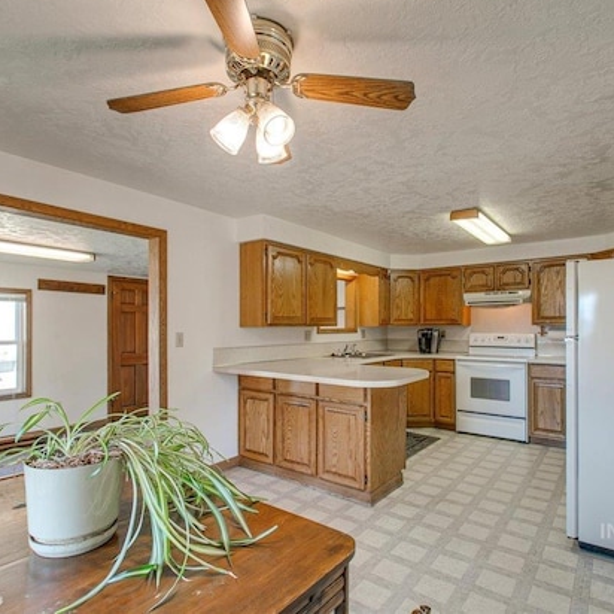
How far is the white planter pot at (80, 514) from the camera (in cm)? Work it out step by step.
Opposite edges: (25, 507), (120, 507)
True size: about 21.3 cm
Size in the image = 120 - 25 = 95 px
Focal length: about 410 px
Depth = focal length * true size / size in the image = 410 * 21.3 / 95 = 91.9 cm
